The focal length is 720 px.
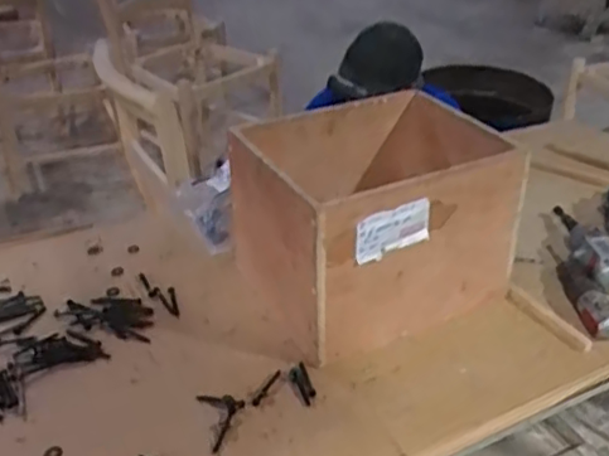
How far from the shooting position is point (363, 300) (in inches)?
35.81

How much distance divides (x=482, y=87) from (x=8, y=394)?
215.2 cm

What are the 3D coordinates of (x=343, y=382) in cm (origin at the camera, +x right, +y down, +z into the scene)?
(5.0, 19.6, 91.1)

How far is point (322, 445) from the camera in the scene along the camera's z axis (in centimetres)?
82.0

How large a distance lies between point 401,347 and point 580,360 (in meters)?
0.231

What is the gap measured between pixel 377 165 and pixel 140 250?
43.4cm

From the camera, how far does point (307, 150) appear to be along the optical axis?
1050 millimetres

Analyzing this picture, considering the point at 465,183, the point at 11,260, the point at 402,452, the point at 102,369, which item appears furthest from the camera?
the point at 11,260

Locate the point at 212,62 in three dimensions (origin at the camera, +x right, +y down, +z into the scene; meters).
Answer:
(-0.365, -0.660, 2.888)

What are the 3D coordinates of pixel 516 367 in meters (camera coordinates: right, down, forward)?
(0.265, 0.174, 0.889)

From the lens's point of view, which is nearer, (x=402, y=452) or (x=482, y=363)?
(x=402, y=452)

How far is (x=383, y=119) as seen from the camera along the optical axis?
106.9 centimetres

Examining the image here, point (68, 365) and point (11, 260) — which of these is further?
point (11, 260)

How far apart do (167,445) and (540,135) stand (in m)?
0.966

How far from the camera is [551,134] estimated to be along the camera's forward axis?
142.1cm

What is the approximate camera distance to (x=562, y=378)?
880mm

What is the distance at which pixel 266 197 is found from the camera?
3.041ft

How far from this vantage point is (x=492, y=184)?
2.969ft

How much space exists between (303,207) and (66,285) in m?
0.664

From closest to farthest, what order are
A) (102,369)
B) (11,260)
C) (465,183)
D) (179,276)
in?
(465,183), (102,369), (179,276), (11,260)

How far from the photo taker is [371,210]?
0.833m

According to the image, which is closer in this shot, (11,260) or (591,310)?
(591,310)

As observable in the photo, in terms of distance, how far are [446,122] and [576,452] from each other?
1.074 meters
